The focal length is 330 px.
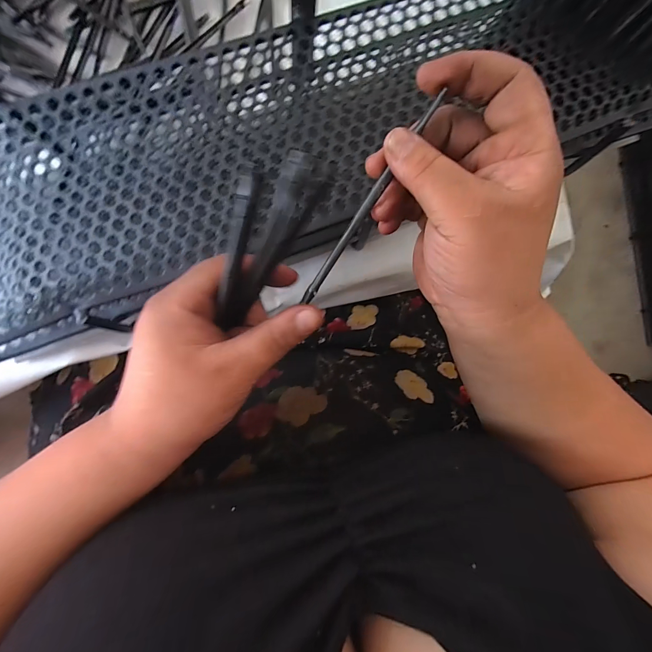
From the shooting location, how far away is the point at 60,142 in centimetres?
21.1

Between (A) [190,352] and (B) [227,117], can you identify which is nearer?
(A) [190,352]

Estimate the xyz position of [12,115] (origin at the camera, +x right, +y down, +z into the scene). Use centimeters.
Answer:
(-19.8, -13.4, 20.7)

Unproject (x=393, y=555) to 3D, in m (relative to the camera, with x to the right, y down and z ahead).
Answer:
(0.030, 0.102, 0.145)

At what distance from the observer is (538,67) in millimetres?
233

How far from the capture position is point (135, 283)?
21.2cm

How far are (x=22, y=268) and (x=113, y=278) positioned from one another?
0.053 meters

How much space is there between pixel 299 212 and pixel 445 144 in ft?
0.317

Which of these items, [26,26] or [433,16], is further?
[26,26]

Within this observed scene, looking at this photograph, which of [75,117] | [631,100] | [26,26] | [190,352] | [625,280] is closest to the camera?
[190,352]

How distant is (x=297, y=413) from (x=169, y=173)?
18.9cm

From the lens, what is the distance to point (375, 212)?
0.182m

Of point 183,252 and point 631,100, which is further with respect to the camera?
point 631,100

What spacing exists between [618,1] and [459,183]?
0.744ft

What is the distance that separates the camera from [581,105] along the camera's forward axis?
0.768 ft

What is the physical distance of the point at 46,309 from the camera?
208mm

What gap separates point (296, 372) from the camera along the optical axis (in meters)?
0.288

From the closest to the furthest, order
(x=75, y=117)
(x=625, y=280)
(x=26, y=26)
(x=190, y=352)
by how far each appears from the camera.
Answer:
(x=190, y=352), (x=75, y=117), (x=26, y=26), (x=625, y=280)

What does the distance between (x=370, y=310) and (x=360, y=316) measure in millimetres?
13

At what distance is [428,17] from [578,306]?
880 millimetres

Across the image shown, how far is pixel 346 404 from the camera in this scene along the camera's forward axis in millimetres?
257

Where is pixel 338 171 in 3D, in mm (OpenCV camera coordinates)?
(8, -105, 222)

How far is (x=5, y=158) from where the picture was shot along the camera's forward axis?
0.208m
